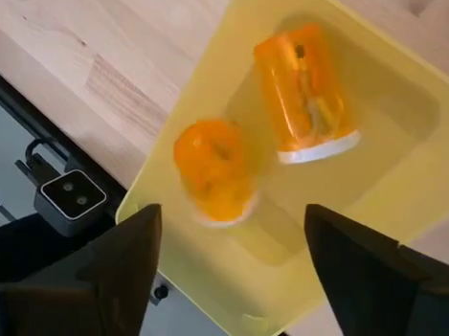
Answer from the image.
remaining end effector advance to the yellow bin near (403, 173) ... 7.9 cm
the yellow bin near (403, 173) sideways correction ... right: 10.7 cm
